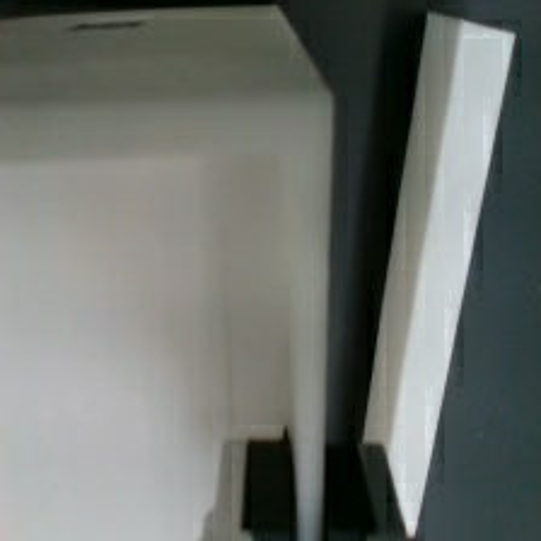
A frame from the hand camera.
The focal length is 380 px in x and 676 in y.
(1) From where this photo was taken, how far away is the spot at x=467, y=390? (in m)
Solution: Roughly 0.208 metres
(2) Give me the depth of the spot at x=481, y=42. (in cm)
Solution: Roughly 13.8 centimetres
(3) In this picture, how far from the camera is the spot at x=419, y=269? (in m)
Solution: Roughly 0.157 metres
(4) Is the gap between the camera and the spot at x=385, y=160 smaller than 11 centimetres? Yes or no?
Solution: No
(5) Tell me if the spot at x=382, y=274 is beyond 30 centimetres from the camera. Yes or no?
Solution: No
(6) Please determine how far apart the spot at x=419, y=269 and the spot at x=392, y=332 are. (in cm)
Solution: Roughly 2.7 centimetres
